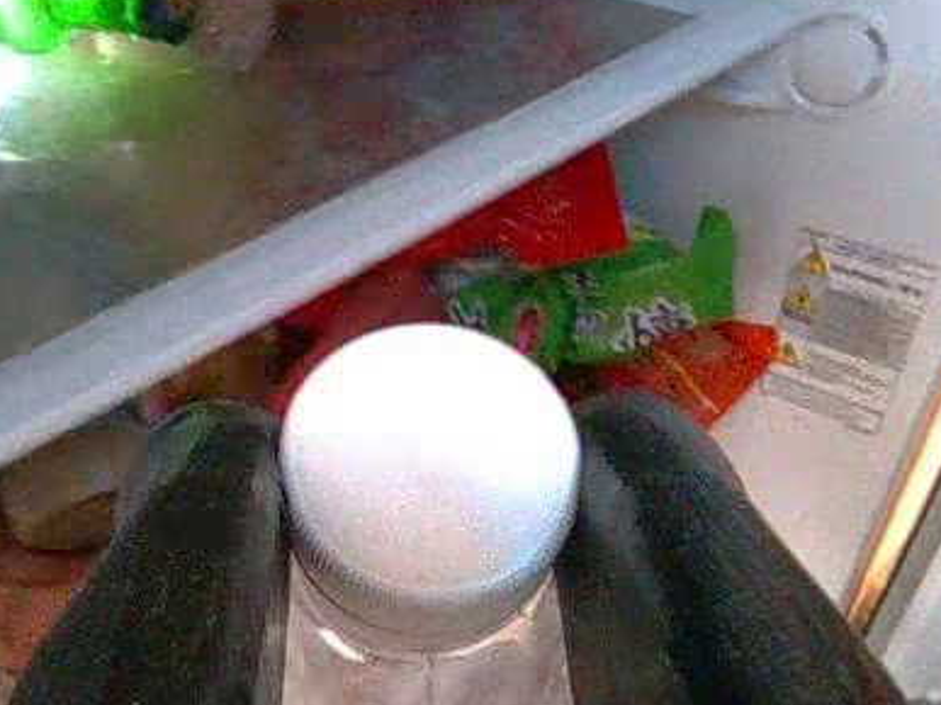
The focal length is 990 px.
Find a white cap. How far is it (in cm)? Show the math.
Position in the image: (431, 443)
Edge pixels: (355, 616), (493, 340)
Apparent size = √((493 - 355)² + (616 - 340)²) = 309 px
Real size ≈ 2.9 cm
Distance from the camera = focal length × real size / apparent size = 990 × 2.9 / 309 = 9.3 cm
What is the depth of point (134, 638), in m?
0.06
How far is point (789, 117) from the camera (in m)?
0.45
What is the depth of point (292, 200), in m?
0.35
